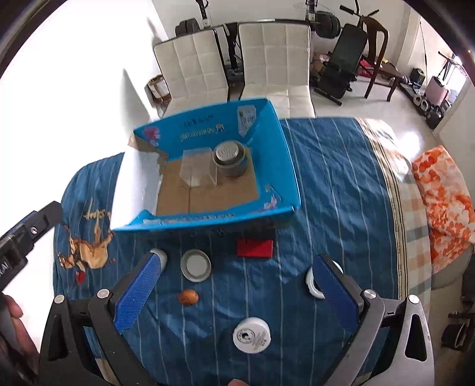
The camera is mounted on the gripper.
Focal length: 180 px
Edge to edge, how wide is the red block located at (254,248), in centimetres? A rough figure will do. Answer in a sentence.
The physical width of the red block located at (254,248) comes out to 4 cm.
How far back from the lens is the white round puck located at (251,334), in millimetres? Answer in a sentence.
The white round puck located at (251,334) sits 249 mm from the camera.
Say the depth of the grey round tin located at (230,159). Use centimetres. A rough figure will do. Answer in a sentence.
From the viewpoint of this photo, the grey round tin located at (230,159) is 35 cm away.
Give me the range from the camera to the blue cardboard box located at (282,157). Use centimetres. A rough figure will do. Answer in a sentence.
From where the picture was taken, the blue cardboard box located at (282,157) is about 30 cm away.
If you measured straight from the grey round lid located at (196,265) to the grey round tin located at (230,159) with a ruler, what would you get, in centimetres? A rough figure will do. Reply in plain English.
Straight-line distance, the grey round lid located at (196,265) to the grey round tin located at (230,159): 21 cm.
